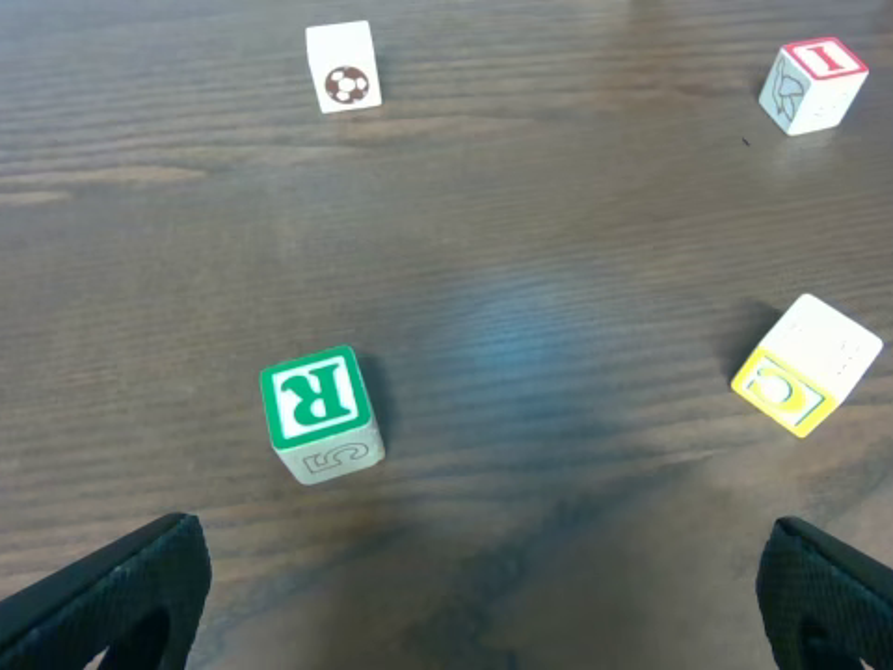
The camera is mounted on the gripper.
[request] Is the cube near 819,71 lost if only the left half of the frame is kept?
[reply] yes
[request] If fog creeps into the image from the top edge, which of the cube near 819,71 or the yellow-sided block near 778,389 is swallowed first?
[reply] the cube
